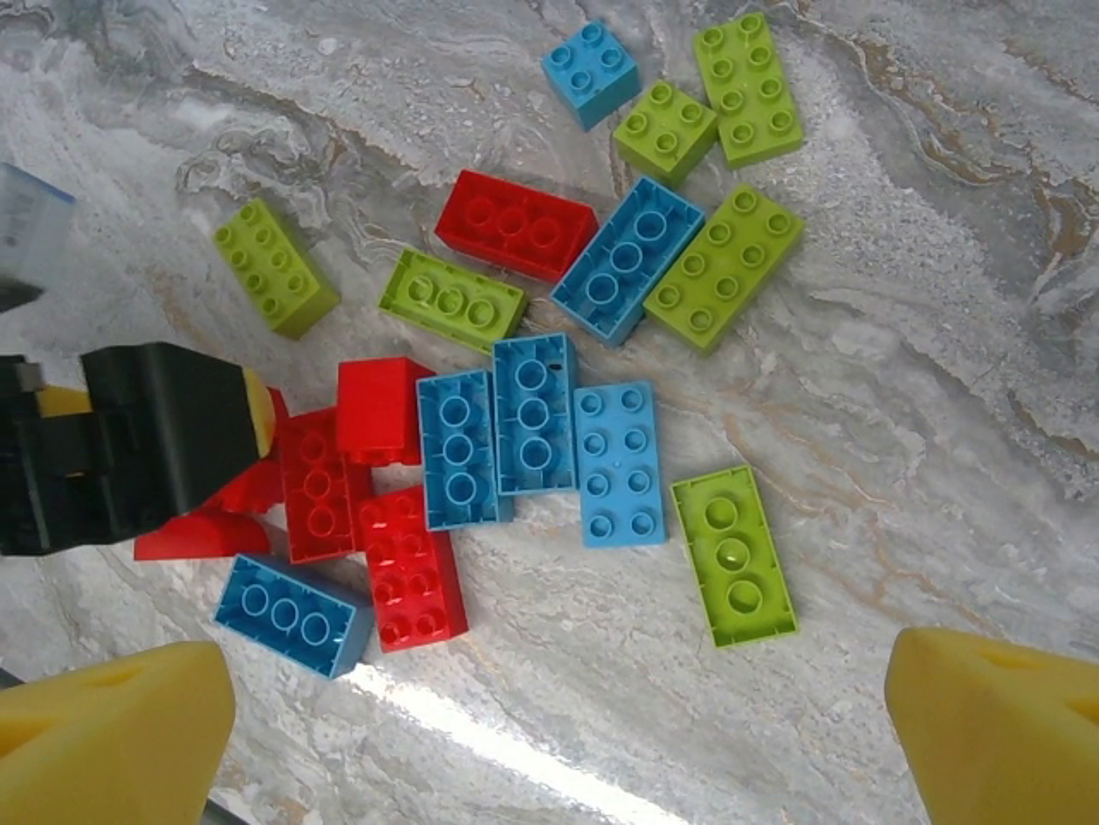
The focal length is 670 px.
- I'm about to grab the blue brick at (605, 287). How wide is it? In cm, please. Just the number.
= 3.0
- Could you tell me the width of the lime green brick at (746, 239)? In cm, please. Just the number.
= 3.2
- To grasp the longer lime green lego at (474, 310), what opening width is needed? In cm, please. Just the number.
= 3.2
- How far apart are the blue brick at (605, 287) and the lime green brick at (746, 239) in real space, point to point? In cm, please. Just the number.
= 5.9
